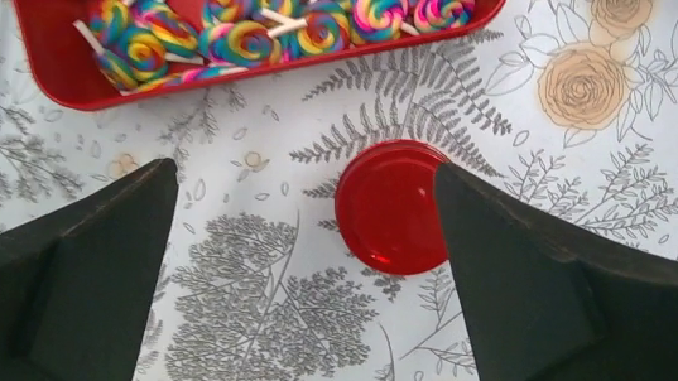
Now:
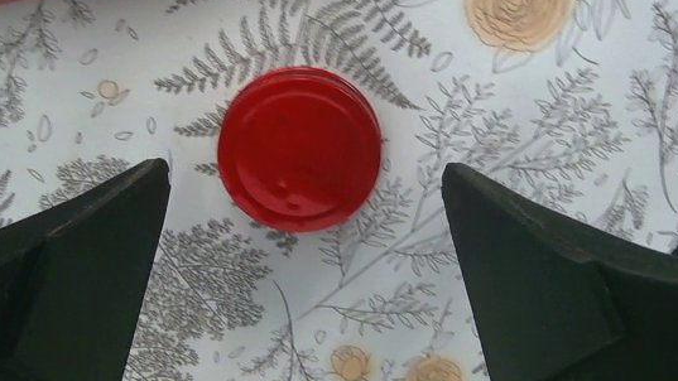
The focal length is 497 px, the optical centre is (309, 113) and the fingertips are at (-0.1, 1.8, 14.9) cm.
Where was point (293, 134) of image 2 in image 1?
[402, 195]
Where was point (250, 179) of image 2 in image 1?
[362, 233]
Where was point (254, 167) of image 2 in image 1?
[366, 222]
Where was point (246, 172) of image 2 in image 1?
[360, 226]
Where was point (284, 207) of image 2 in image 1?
[390, 256]
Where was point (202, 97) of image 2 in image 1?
[327, 166]
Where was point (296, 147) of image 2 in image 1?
[403, 206]
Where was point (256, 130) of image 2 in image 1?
[368, 191]
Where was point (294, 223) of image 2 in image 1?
[398, 271]
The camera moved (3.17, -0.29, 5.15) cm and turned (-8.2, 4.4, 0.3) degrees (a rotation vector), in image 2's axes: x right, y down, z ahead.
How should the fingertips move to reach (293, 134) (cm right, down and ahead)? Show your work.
Same point in image 1: (402, 195)
Lens distortion: small
Corrected for the turn = (402, 195) rotated by (8.2, -4.4, -0.3) degrees = (362, 122)
Parallax in x = 362 - 293 = 69 px
Pixels from centre = 362 - 309 = 53 px
Depth = (focal length * move right - pixels from centre * move ahead) / parallax = (497 * 3.17 - 53 * 5.15) / 69 = (1575.49 - 272.95) / 69 = 1302.54 / 69 = 18.9 cm
Right of the camera = (x - centre x) * depth / focal length = (293 - 309) * 18.9 / 497 = -0.6 cm
Down from the camera = (y - centre y) * depth / focal length = (134 - 113) * 18.9 / 497 = 0.8 cm
Offset = (right, down, depth) - fingertips = (-0.6, 0.8, 18.9) - (-0.1, 1.8, 14.9) = (-0.5, -1.0, 4.0) cm
Between the fingers? no
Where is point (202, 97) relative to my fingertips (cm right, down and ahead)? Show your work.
Same point in image 1: (327, 166)
Lens distortion: small
Corrected for the turn = (327, 166) rotated by (8.2, -4.4, -0.3) degrees = (289, 95)
Parallax in x = 289 - 202 = 87 px
Pixels from centre = 289 - 309 = -20 px
Depth = (focal length * move right - pixels from centre * move ahead) / parallax = (497 * 3.17 - (-20) * 5.15) / 87 = (1575.49 - (-103)) / 87 = 1678.49 / 87 = 19.3 cm
Right of the camera = (x - centre x) * depth / focal length = (202 - 309) * 19.3 / 497 = -4.2 cm
Down from the camera = (y - centre y) * depth / focal length = (97 - 113) * 19.3 / 497 = -0.6 cm
Offset = (right, down, depth) - fingertips = (-4.2, -0.6, 19.3) - (-0.1, 1.8, 14.9) = (-4.1, -2.4, 4.4) cm
Between the fingers? no
